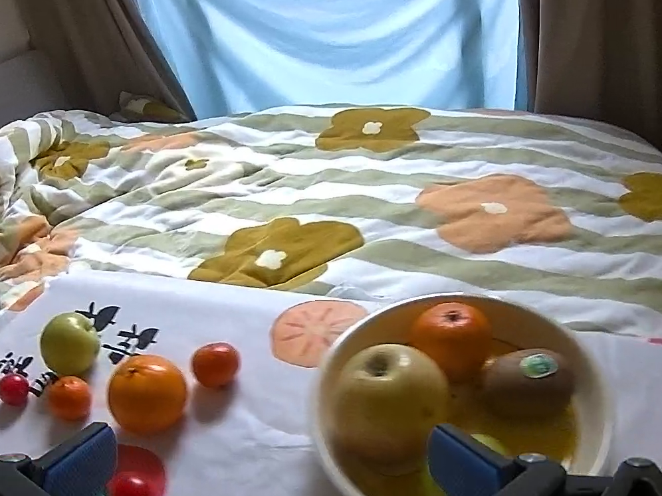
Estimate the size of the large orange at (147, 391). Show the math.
Physical size ≈ 5.8 cm
Edges: (147, 355), (147, 434)
Apparent size = 434 - 355 = 79 px
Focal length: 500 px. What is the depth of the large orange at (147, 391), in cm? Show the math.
Distance = focal length * physical size / apparent size = 500 * 5.8 / 79 = 36.7 cm
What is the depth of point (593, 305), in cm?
58.8
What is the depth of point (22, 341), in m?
0.48
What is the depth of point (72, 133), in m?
1.47
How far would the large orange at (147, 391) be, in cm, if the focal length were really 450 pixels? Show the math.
Distance = focal length * physical size / apparent size = 450 * 5.8 / 79 = 33.0 cm
